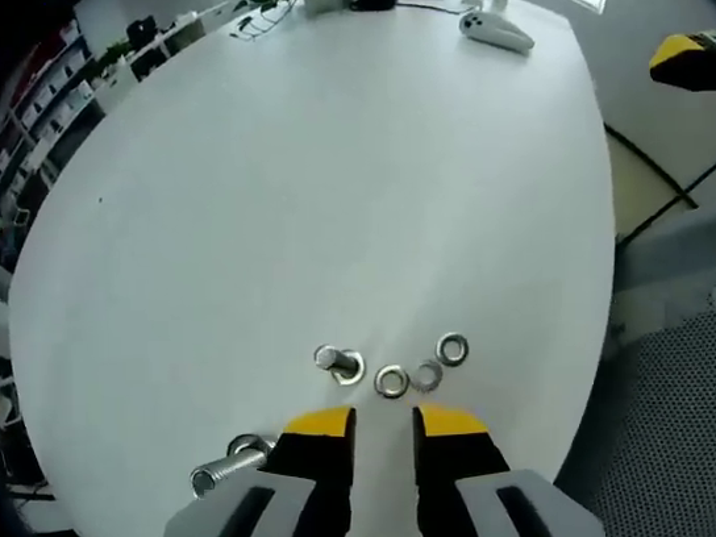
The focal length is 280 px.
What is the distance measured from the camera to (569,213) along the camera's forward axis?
18.3cm

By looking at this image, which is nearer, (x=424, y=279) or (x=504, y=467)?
(x=504, y=467)

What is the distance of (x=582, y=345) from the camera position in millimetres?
141

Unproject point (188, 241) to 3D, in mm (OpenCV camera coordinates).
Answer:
(-148, -25, 212)

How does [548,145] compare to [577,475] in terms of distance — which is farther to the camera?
[548,145]

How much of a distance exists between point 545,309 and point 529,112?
239 mm

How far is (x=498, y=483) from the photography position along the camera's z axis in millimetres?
48

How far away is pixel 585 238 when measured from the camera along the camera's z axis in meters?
0.172

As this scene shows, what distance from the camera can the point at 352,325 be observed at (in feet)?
0.550

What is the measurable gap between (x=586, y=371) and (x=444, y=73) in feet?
1.184

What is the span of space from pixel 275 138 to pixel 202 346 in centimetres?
20.2

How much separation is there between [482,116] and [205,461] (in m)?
0.387

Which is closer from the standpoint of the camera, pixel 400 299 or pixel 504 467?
pixel 504 467

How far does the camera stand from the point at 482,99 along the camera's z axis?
0.832 ft

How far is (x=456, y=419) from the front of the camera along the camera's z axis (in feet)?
0.276

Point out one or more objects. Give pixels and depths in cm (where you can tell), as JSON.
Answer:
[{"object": "threaded stud", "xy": [340, 362], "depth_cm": 10.9}, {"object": "white controller", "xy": [494, 34]}]

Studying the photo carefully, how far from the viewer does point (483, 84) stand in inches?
10.59

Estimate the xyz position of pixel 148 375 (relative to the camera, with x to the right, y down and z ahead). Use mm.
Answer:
(-174, 82, 167)
